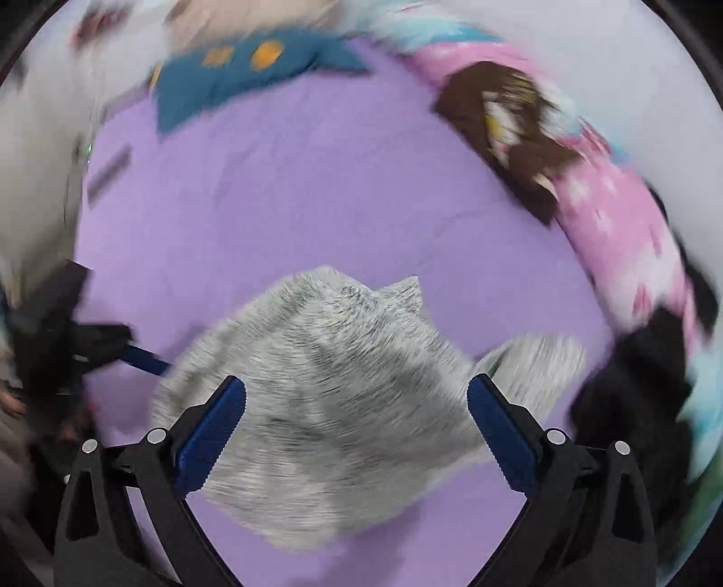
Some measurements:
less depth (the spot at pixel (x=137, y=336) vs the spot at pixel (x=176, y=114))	The spot at pixel (x=137, y=336)
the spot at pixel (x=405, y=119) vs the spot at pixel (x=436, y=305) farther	The spot at pixel (x=405, y=119)
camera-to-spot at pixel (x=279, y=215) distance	393 mm
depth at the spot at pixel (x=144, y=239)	352 mm
